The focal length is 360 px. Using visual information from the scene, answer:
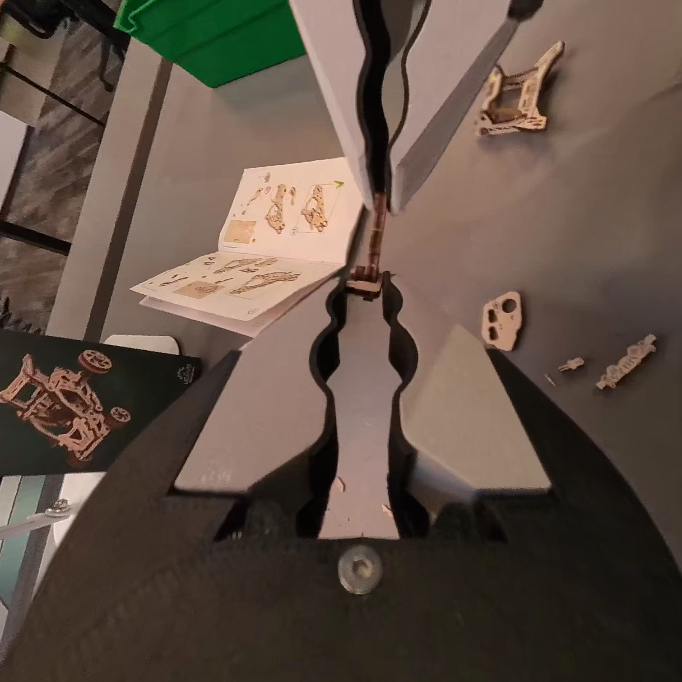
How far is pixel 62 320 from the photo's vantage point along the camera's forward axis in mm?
555

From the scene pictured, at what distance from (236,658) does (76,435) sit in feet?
0.953

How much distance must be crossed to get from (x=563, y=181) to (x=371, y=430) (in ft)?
0.597

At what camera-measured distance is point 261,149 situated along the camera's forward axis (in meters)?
0.355

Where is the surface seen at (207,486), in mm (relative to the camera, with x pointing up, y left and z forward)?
(-25, 23, 67)

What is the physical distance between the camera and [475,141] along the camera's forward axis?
0.221 m

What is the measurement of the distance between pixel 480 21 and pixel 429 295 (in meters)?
0.154

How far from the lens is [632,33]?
0.176 meters

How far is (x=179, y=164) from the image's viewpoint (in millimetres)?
446

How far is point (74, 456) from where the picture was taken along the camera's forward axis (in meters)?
0.276

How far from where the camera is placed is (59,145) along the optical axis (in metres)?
3.227

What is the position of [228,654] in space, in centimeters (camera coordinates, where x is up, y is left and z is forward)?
(-3.6, 1.3, 4.6)

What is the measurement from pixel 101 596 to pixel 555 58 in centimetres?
28.4

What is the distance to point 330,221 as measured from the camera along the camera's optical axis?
0.273m

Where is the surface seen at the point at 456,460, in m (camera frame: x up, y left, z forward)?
(-0.022, -0.022, 0.068)

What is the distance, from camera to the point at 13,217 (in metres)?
3.539

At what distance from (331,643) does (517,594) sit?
0.024m
